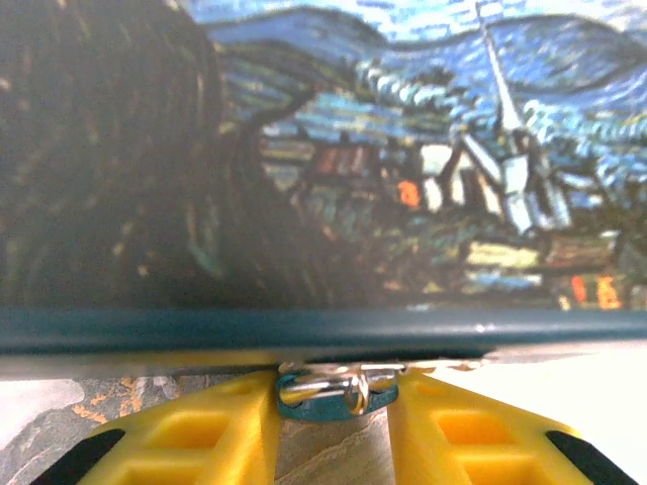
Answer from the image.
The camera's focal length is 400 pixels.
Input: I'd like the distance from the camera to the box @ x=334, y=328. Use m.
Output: about 0.057 m
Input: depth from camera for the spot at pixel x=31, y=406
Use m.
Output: about 0.086 m
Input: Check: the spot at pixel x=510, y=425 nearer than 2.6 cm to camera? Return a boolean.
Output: false
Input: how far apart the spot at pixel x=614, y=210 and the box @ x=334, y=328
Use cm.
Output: about 5.3 cm
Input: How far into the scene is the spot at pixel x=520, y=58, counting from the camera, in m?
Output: about 0.070 m
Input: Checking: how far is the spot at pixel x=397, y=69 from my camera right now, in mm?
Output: about 64 mm
